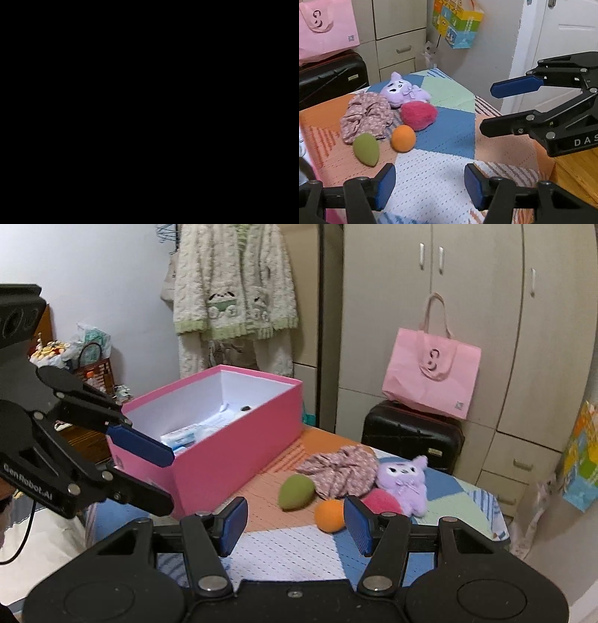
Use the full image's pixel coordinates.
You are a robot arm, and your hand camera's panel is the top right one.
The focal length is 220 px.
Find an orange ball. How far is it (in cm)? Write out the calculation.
Position in the image: (403, 138)
Edge pixels: (403, 125), (403, 152)
Apparent size = 152 - 125 = 27 px
True size ≈ 4.6 cm
Depth = focal length · true size / apparent size = 220 · 4.6 / 27 = 37.5 cm
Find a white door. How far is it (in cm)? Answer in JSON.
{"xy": [581, 8], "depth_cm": 85.6}
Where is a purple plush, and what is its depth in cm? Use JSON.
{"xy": [403, 90], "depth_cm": 43.6}
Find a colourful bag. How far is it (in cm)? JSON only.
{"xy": [456, 23], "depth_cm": 89.5}
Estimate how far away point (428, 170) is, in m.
0.335
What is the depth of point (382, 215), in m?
0.273
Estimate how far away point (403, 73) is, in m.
1.398
